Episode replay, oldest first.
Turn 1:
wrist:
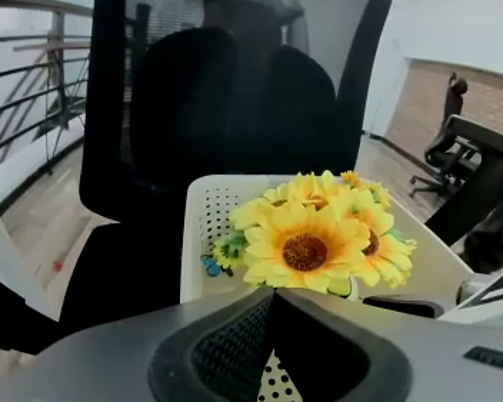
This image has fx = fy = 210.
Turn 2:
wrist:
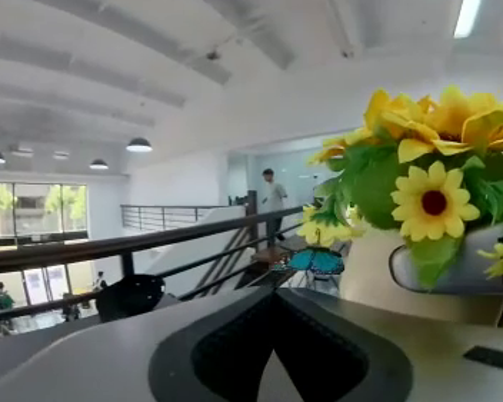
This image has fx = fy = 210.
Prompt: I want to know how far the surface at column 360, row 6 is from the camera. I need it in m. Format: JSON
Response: {"result_m": 1.73}

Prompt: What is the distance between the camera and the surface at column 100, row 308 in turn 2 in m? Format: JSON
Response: {"result_m": 0.72}

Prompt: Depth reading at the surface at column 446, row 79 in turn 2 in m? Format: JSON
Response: {"result_m": 1.94}

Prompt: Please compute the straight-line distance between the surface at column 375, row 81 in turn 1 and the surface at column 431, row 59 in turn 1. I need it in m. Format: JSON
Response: {"result_m": 0.85}

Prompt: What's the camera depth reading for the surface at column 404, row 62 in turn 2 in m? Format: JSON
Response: {"result_m": 2.23}

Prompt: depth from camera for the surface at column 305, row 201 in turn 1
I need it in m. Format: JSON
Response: {"result_m": 0.19}

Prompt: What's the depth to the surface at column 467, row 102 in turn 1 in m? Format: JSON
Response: {"result_m": 1.57}

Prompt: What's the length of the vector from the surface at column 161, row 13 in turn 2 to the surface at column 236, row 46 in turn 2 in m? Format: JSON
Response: {"result_m": 1.14}

